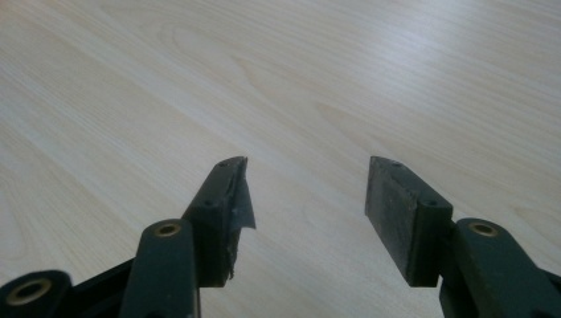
Relative to the camera, the point at (156, 31) sits at a depth of 262 mm.
The distance between the lens and the point at (109, 74) is 239 mm.
The point at (377, 150) appears at a camera distance of 190 mm.
When the point at (479, 236) and the point at (453, 102) are compared by distance to the camera, the closer is the point at (479, 236).
